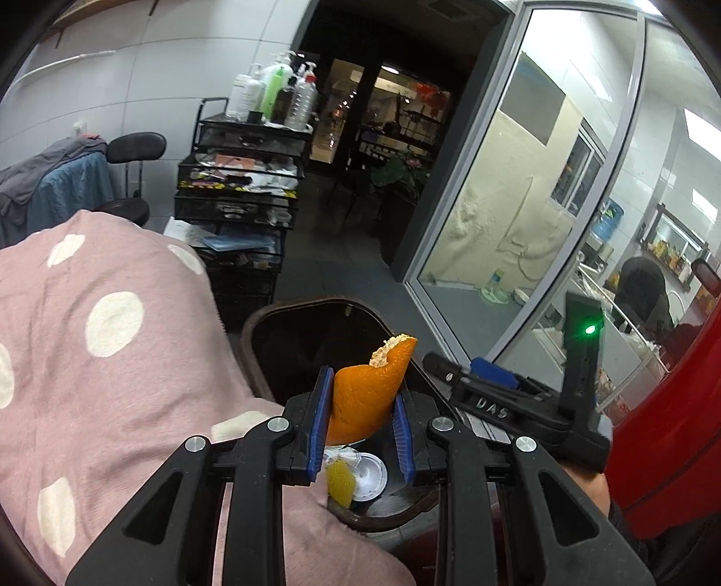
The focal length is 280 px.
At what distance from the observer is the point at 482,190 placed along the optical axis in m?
1.463

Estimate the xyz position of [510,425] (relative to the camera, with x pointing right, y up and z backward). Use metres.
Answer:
(0.093, -0.077, -0.144)

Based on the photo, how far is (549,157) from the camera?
55.16 inches

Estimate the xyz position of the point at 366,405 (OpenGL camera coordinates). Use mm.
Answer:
(2, -38, -98)

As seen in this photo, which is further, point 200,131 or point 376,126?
point 376,126

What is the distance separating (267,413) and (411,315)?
1.459 m

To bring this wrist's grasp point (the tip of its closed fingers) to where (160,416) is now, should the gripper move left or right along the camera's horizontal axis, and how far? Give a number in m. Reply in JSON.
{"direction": "left", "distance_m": 0.134}

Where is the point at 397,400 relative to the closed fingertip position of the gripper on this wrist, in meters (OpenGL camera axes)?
(0.013, -0.001, 0.034)

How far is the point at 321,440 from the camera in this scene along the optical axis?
0.267 ft

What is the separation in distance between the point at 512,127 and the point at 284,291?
1633mm

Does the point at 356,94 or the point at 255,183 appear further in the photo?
the point at 356,94

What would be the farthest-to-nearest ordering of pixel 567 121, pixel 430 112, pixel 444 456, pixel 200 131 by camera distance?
pixel 430 112, pixel 567 121, pixel 200 131, pixel 444 456

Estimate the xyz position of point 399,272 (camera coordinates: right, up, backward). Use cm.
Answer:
(25.0, 19.8, -183.0)

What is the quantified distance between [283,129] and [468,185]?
1.151 meters

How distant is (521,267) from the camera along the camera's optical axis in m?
2.048

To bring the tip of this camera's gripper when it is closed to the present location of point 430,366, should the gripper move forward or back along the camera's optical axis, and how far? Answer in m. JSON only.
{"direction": "forward", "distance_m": 0.093}

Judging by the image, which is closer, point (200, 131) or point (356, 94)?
point (200, 131)

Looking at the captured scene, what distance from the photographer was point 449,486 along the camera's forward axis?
5.4cm

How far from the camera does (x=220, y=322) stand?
30.7cm

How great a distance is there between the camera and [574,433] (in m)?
0.117

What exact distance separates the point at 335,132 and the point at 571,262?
3.851 metres

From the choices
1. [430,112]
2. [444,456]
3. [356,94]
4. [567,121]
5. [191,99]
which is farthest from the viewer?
[430,112]

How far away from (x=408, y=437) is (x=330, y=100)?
172.07 inches

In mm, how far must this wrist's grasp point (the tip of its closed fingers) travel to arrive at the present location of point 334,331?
307

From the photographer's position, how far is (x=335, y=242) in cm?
214.8

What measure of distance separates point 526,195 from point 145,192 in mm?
2267

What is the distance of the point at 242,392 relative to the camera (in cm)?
24.2
